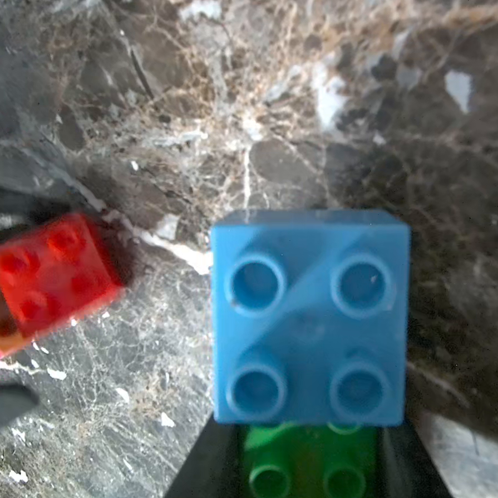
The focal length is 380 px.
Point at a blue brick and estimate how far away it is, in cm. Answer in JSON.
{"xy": [312, 271], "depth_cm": 6.7}
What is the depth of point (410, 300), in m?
0.097
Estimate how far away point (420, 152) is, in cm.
8.8
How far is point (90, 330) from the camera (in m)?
0.177
